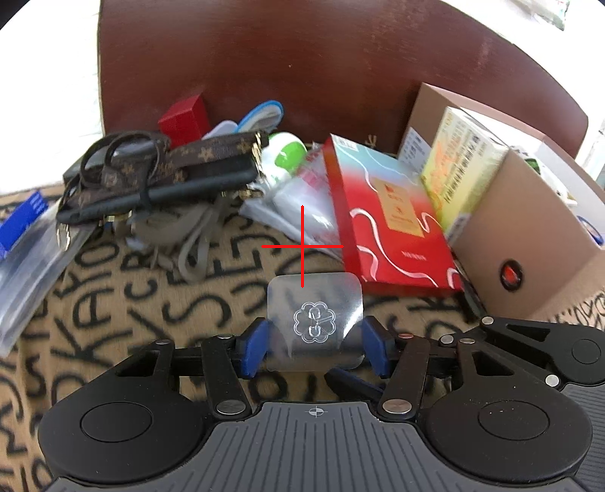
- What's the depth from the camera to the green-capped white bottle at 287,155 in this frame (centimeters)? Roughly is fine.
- 23 centimetres
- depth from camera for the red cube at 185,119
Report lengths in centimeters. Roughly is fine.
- 20 centimetres
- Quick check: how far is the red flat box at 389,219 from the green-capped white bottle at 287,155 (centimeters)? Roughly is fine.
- 10 centimetres
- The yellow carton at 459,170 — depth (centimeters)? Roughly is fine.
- 21 centimetres
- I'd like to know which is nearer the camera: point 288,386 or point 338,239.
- Point 288,386
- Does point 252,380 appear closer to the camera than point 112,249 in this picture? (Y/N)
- Y
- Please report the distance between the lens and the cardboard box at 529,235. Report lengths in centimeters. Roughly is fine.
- 16 centimetres
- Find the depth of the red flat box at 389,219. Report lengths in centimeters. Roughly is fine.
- 20 centimetres
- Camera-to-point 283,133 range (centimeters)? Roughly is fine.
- 23 centimetres
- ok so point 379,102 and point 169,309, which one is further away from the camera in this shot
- Point 379,102
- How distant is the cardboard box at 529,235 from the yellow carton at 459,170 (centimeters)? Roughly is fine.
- 8 centimetres
